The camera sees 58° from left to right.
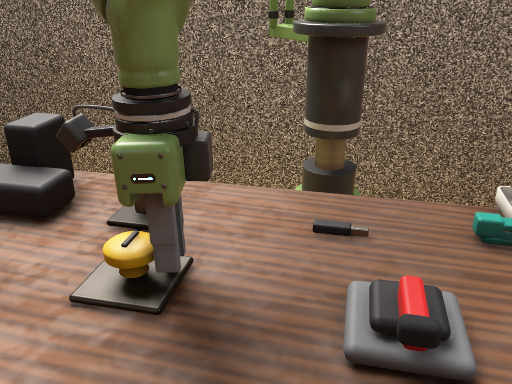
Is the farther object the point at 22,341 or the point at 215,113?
the point at 215,113

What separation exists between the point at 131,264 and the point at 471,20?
1.955 m

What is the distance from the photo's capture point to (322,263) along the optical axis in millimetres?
480

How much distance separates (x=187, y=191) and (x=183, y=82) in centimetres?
174.4

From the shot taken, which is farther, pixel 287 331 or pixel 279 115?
pixel 279 115

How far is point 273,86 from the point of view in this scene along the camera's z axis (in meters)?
2.193

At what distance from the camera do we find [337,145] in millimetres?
924

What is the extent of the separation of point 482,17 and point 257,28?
0.945m

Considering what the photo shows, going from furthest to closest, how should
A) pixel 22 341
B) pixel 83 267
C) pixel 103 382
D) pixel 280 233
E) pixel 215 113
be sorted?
1. pixel 215 113
2. pixel 280 233
3. pixel 83 267
4. pixel 22 341
5. pixel 103 382

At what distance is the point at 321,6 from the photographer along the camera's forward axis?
2.669ft

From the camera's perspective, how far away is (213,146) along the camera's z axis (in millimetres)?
2388

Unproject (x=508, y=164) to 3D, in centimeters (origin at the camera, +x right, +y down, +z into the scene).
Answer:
(115.1, -12.5, 210.5)

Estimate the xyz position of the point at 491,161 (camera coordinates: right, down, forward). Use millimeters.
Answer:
(1079, -140, 2116)

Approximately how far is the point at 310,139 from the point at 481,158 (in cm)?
78.8

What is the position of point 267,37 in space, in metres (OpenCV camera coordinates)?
(0.053, -0.706, 2.108)

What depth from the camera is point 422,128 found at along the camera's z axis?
212.3cm

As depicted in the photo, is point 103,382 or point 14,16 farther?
point 14,16

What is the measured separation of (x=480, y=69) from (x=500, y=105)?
18.5cm

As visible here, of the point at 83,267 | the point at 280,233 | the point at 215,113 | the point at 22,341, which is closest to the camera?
the point at 22,341

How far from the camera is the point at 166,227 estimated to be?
0.403 meters

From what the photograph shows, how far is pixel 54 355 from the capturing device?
0.361 metres

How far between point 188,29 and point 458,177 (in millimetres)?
1451

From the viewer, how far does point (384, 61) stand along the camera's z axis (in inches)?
80.36
